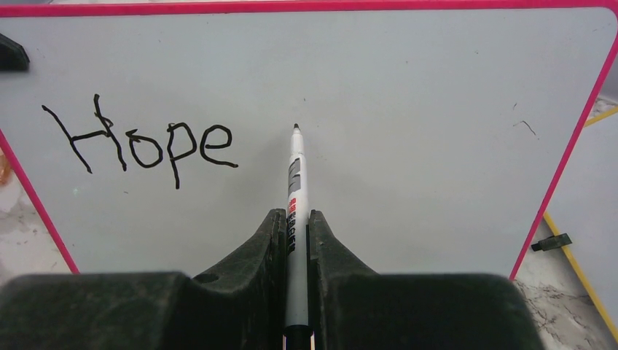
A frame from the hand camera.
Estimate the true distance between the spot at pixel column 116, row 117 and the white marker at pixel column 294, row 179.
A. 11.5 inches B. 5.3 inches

B.

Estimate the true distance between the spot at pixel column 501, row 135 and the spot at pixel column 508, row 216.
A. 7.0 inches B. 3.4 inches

B.

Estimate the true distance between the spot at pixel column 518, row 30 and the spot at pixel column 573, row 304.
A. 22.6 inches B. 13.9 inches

B.

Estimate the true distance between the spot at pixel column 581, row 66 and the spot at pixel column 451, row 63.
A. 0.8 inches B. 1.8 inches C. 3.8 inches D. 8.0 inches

C.

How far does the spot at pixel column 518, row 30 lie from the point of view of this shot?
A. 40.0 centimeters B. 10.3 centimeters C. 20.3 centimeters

C.

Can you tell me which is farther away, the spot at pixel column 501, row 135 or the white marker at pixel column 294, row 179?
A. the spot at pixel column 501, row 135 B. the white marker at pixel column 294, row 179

A.

